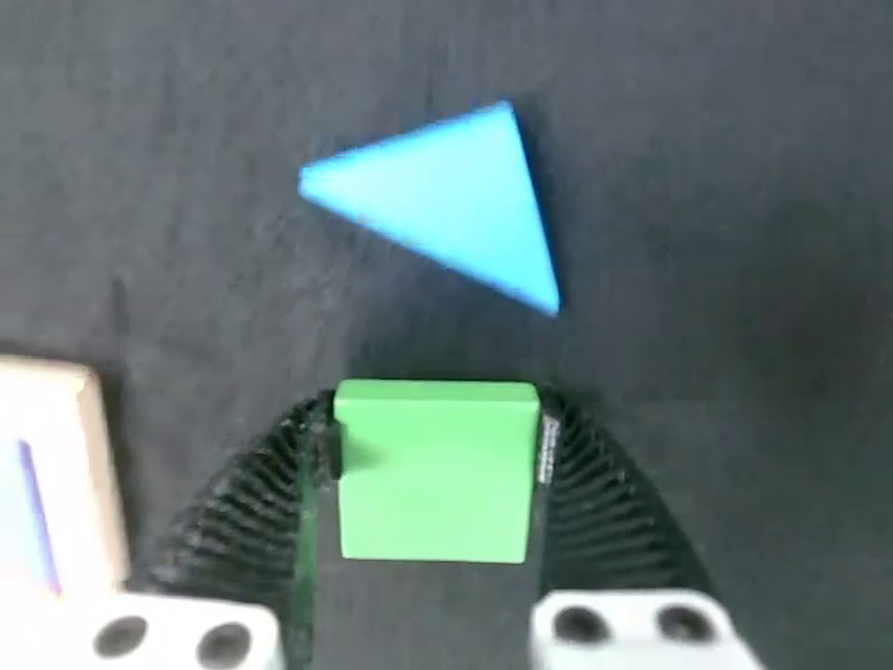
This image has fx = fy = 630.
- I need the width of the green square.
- ~0.04 metres.
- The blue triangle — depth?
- ~0.10 metres.
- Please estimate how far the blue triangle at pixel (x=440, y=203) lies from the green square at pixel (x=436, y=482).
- ~0.05 metres.
